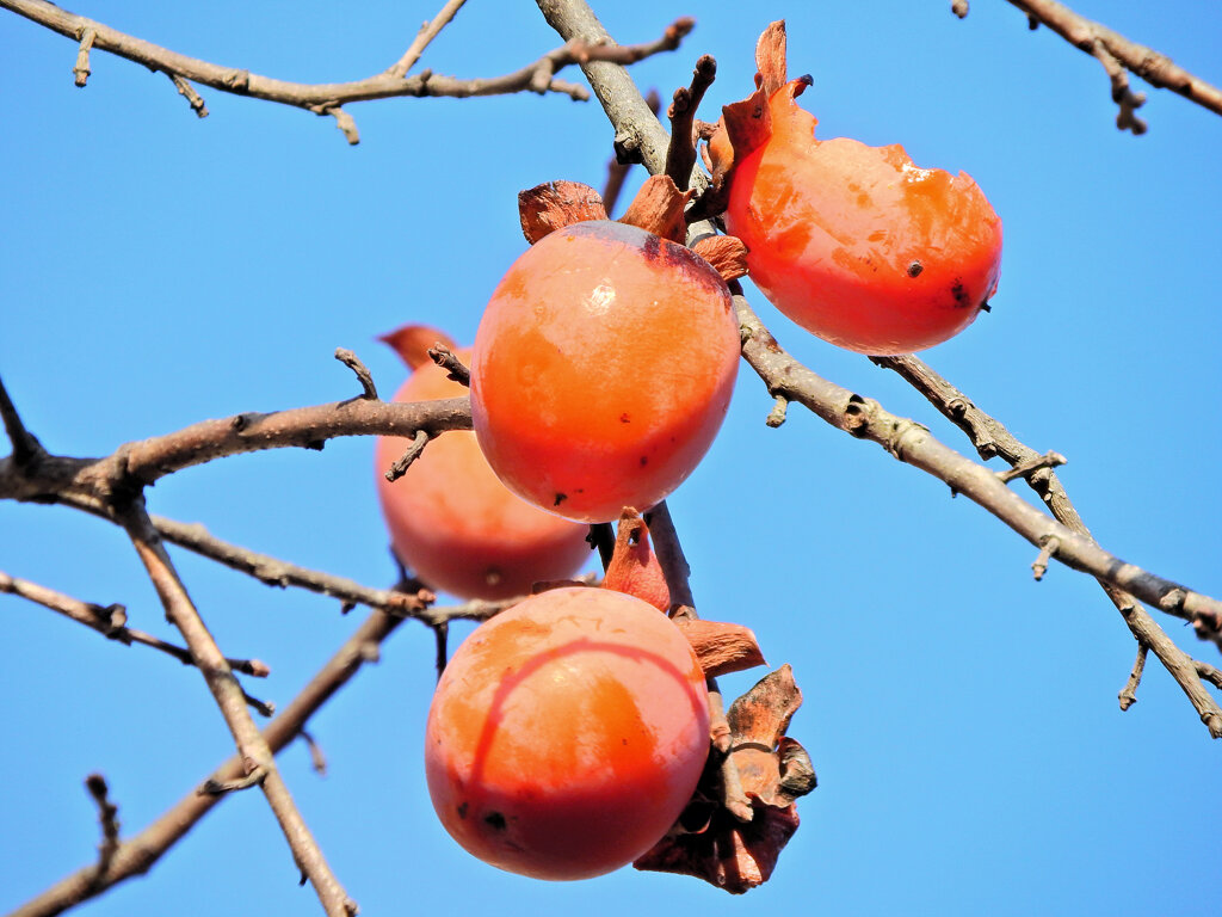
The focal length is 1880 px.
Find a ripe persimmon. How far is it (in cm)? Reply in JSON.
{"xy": [851, 222], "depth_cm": 40.6}
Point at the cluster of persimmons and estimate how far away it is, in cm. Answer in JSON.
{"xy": [615, 445], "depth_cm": 36.2}
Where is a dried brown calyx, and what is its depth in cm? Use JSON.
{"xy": [639, 214], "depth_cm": 39.4}
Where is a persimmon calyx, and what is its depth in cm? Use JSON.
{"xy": [763, 787], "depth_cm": 39.6}
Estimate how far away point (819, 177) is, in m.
0.41
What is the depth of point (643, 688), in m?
0.37
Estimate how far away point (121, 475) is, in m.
0.42
